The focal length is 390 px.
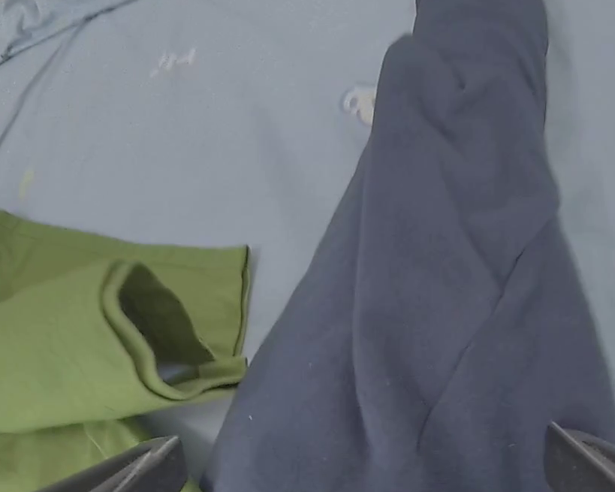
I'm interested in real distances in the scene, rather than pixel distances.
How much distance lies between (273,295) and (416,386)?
11.4 cm

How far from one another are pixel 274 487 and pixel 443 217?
0.094 meters

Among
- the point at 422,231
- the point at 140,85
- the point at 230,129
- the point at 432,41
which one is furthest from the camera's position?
the point at 140,85

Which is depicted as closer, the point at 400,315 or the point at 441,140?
the point at 400,315

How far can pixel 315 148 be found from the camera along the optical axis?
234mm

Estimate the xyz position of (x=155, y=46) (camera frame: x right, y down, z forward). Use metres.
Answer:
(-0.166, -0.211, 0.382)

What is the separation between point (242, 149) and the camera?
0.844ft

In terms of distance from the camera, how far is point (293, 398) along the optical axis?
0.111m

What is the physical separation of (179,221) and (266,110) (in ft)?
0.319

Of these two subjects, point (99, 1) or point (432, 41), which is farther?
point (99, 1)

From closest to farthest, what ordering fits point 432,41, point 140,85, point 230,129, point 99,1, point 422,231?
point 422,231 → point 432,41 → point 230,129 → point 140,85 → point 99,1

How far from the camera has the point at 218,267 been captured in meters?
0.217

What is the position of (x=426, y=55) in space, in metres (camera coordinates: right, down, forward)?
(0.055, -0.090, 0.167)

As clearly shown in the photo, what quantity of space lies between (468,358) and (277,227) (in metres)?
0.142

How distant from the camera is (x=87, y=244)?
0.889 ft

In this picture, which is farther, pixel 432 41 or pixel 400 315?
pixel 432 41

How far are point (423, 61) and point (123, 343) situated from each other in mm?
167

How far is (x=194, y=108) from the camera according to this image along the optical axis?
0.983 feet

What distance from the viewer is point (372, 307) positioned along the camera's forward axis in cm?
11.0

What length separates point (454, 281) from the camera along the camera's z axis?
0.107 metres

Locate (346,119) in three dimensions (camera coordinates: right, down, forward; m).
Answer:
(0.023, -0.078, 0.235)

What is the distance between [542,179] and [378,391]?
9.3 centimetres

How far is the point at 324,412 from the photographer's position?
102 mm
